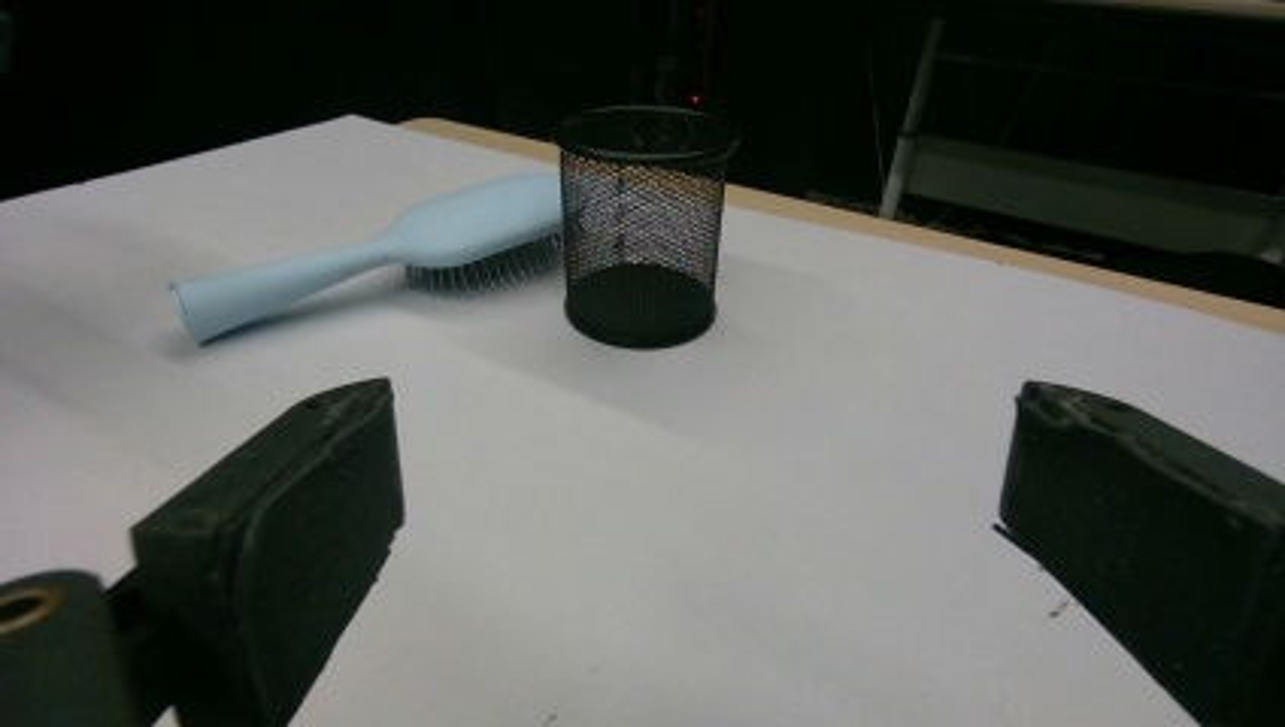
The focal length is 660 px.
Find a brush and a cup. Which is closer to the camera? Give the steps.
Brush: pixel (474, 237), depth ≈ 35.4 cm
Cup: pixel (625, 186), depth ≈ 28.7 cm
Depths: 28.7 < 35.4
Answer: cup
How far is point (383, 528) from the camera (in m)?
0.08
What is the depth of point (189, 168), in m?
0.52
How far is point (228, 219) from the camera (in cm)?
44.1
